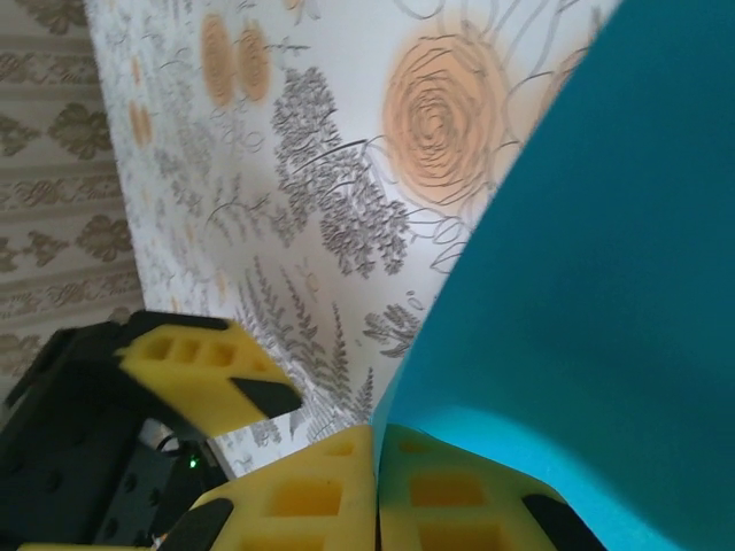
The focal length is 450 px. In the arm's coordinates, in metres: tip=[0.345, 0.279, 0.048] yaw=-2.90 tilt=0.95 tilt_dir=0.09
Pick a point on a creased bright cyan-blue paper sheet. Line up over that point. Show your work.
Creased bright cyan-blue paper sheet: pixel (570, 358)
Spot straight below the gripper: (479, 393)
Error right in the picture ≈ 0.021 m
Error up in the picture ≈ 0.018 m
Picture right, in the arm's axes = (cos(yaw), sin(yaw)) = (cos(-2.90), sin(-2.90)) = (-0.971, -0.239)
Picture up, in the arm's axes = (-sin(yaw), cos(yaw)) = (0.239, -0.971)
Move = error right × picture right + error up × picture up = 0.021 × (-0.971, -0.239) + 0.018 × (0.239, -0.971) = (-0.016, -0.022) m
New position = tip + move = (0.345, 0.279) + (-0.016, -0.022) = (0.329, 0.257) m
Length of the move = √((-0.016)² + (-0.022)²) = 0.027 m
Lined up before moving (within 0.02 m)? 0.027 ≥ 0.02, so no
